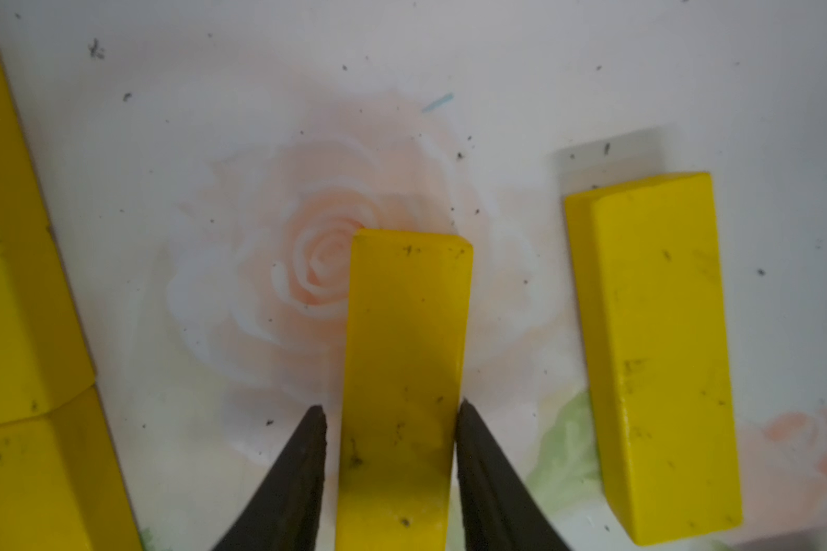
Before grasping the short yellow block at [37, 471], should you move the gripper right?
No
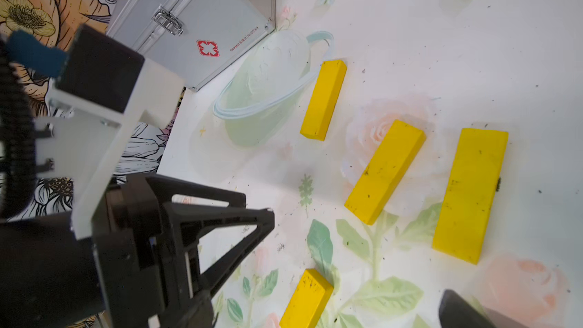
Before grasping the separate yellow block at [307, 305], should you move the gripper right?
No
